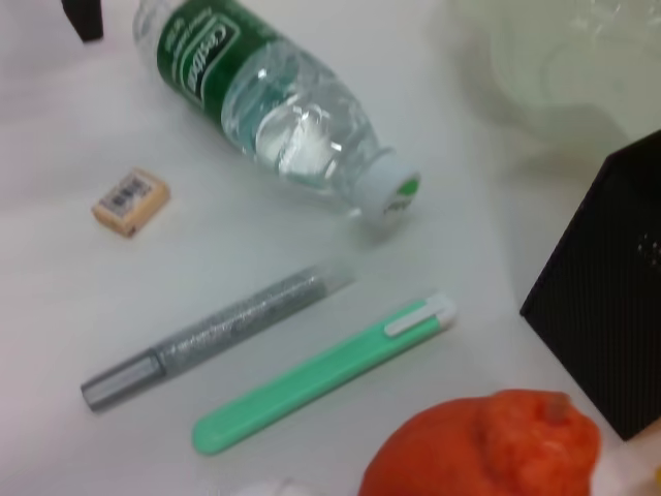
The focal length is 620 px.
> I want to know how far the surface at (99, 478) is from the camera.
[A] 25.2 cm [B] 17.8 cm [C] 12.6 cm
A
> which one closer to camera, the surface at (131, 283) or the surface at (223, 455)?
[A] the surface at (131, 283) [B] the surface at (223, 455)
B
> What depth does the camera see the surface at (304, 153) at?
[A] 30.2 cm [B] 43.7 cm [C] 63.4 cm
A
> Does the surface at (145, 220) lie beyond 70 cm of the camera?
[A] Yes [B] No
B
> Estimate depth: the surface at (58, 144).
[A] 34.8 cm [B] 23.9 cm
A
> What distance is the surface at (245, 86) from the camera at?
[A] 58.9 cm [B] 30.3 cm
B
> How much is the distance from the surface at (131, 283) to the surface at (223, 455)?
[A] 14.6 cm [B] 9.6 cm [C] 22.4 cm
B
